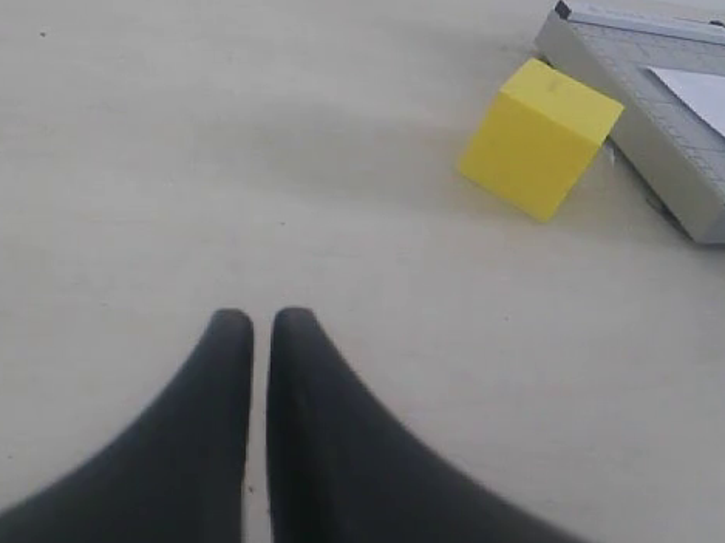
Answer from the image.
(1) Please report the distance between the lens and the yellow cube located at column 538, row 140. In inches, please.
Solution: About 16.3in.
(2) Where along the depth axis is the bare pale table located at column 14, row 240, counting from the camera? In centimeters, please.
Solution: About 32.9cm.
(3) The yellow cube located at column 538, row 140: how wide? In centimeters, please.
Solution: About 6.1cm.
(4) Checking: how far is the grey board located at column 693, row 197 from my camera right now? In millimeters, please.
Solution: About 458mm.
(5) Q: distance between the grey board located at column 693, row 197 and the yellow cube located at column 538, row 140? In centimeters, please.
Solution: About 11.9cm.
